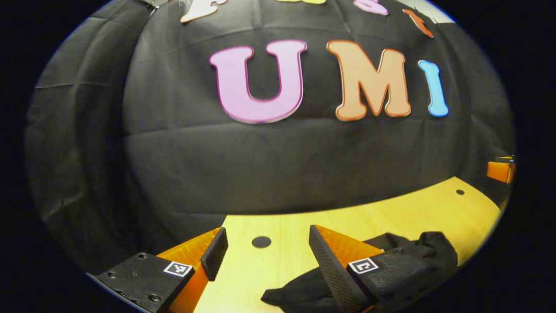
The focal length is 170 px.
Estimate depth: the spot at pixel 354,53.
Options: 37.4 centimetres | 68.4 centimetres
37.4 centimetres
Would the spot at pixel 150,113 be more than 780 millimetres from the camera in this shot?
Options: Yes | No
No
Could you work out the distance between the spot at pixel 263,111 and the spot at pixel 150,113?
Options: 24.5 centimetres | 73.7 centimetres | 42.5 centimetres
42.5 centimetres
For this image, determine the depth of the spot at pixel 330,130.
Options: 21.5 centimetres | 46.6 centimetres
46.6 centimetres
